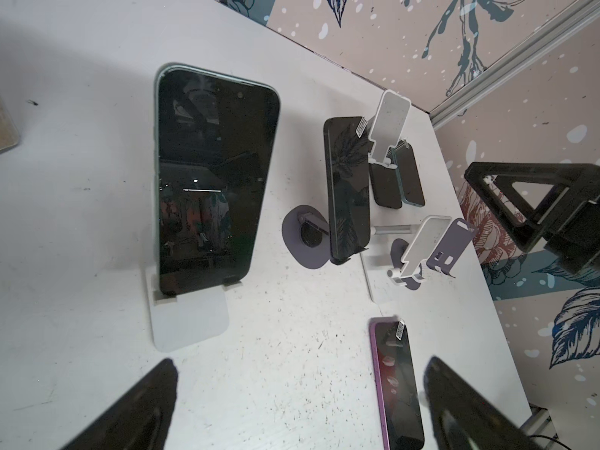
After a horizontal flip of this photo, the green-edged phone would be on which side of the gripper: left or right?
right
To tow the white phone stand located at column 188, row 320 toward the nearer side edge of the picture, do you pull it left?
yes
